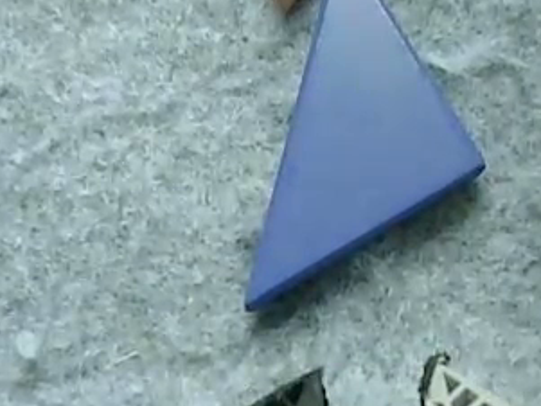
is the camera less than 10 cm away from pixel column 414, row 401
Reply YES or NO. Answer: NO
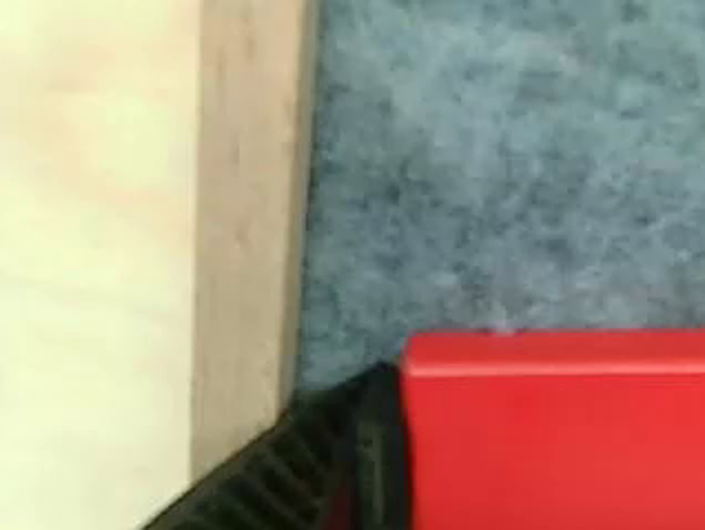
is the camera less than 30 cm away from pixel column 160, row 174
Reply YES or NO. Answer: YES
